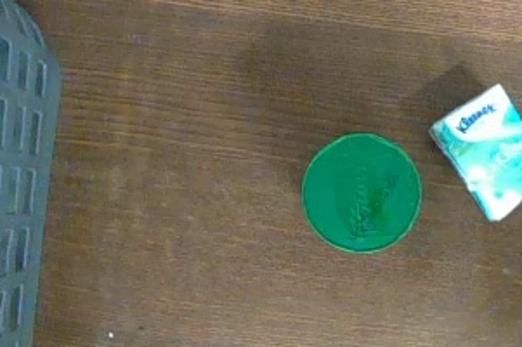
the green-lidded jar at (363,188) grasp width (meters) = 0.06
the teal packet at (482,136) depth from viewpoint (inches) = 14
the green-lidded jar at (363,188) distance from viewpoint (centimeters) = 31
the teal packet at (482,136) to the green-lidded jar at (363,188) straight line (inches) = 4
